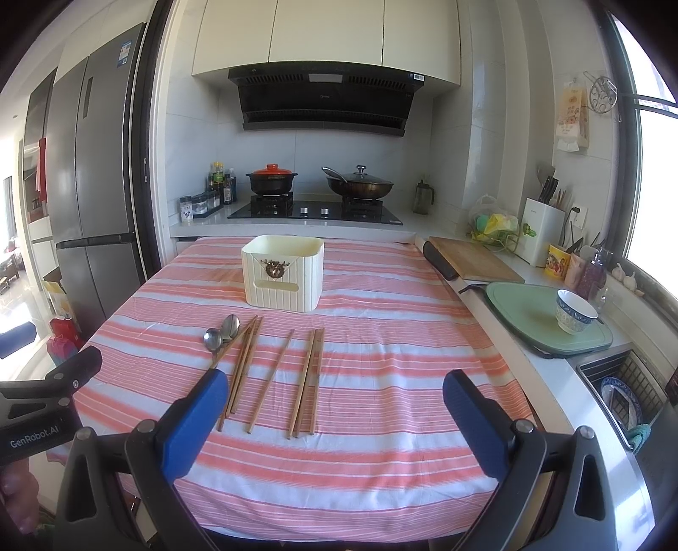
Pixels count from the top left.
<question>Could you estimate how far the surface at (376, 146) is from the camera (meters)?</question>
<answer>1.317 meters.</answer>
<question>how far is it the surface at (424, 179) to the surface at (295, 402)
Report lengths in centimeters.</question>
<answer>145.6 centimeters.</answer>
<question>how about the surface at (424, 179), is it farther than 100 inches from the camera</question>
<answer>No.</answer>
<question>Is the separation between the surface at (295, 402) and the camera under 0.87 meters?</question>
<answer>Yes.</answer>
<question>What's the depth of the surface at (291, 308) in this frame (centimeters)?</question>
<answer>54.8 centimeters.</answer>
